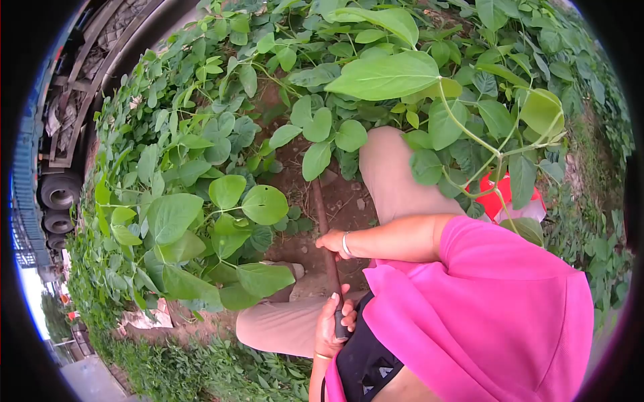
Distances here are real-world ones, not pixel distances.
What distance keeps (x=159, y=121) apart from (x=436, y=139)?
2.410 feet

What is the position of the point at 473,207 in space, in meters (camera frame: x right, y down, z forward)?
(0.364, 0.011, 0.419)

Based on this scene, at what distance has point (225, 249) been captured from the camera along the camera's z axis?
0.994ft

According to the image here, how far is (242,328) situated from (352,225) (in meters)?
0.529

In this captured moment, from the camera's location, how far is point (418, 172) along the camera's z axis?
32.6 centimetres

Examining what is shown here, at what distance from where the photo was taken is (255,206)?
292mm

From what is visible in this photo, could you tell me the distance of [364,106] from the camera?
35.6 centimetres

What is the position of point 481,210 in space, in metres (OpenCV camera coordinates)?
(0.398, 0.020, 0.423)

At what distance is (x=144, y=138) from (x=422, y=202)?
4.357 ft

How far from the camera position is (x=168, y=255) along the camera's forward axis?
0.243 m

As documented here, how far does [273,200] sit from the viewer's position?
12.33 inches

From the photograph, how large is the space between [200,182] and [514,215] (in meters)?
1.104

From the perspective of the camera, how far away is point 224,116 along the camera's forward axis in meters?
0.445

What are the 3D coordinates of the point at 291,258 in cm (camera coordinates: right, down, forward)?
(-14.9, 23.5, 84.8)

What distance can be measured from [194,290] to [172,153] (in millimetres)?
321

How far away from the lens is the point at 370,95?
0.403 ft

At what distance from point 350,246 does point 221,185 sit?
26.8 centimetres

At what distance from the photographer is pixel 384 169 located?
38.5 centimetres
